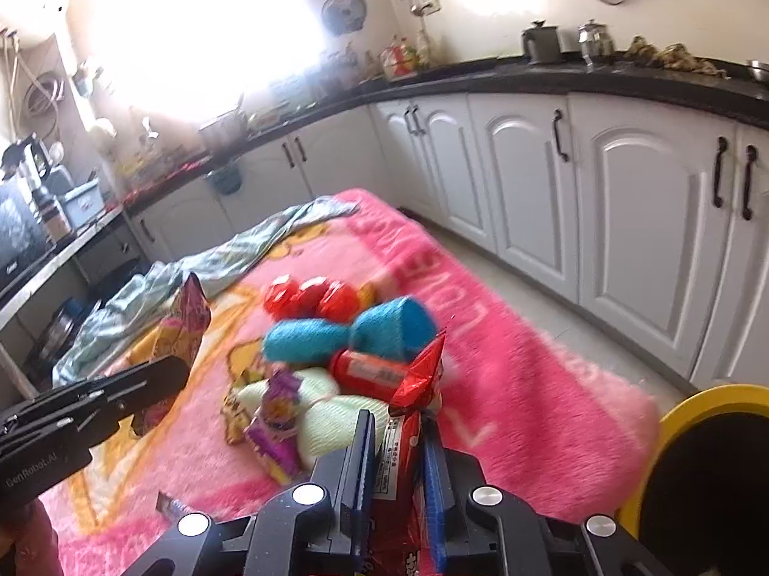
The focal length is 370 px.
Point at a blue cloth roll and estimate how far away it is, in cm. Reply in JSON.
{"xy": [357, 333], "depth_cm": 33.1}
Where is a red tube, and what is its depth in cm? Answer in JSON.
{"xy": [370, 368], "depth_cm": 30.2}
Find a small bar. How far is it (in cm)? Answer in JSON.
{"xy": [172, 505], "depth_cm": 25.8}
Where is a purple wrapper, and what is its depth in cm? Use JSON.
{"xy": [275, 425], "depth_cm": 23.9}
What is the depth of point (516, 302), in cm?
122.1
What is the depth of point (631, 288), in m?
0.76
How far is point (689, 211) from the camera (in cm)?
50.4
